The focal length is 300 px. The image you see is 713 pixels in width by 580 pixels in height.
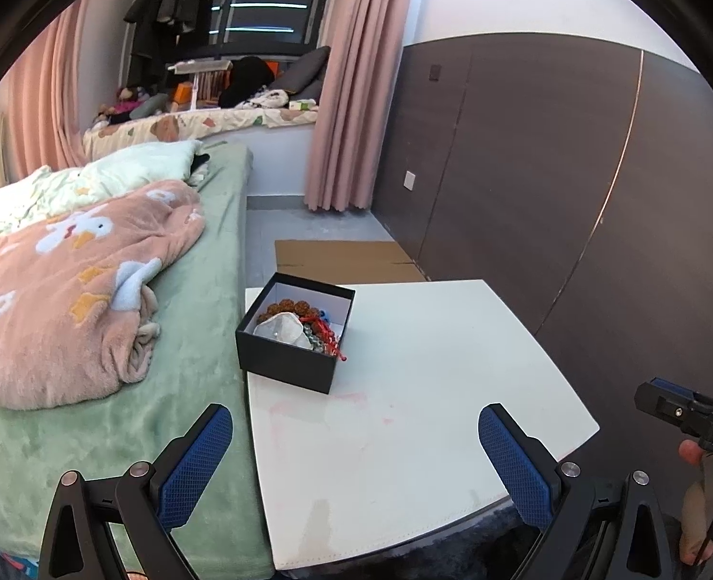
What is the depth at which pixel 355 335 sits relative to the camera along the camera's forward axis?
38.2 centimetres

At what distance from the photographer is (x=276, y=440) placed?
243 mm

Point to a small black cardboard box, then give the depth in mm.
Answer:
(295, 338), 288 mm

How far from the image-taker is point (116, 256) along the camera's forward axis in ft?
1.052

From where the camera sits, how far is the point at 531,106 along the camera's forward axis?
2.291ft

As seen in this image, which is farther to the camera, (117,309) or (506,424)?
(117,309)

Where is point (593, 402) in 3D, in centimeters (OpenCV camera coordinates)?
(64.1, 27.9, 55.6)

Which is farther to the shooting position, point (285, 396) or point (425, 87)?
point (425, 87)

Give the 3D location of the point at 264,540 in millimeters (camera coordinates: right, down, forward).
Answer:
(-75, 200, 166)

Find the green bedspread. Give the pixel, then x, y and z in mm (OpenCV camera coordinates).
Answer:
(198, 322), at (-210, 39, 351)

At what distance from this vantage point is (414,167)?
55.85 inches

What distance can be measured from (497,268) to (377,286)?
65.7cm

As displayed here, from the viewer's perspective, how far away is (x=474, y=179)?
1017mm

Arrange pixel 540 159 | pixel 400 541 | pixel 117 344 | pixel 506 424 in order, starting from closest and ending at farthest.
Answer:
pixel 506 424 → pixel 400 541 → pixel 117 344 → pixel 540 159

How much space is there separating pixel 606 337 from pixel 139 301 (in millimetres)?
955

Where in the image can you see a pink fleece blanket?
(64, 293)

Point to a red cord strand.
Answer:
[330,338]

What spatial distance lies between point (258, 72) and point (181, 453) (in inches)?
89.65

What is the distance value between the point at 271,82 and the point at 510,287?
2.061 m

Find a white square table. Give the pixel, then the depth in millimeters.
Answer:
(423, 418), 292 millimeters

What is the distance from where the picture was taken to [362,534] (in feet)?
0.594

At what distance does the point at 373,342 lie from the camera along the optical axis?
1.236 feet

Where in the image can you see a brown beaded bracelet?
[287,307]
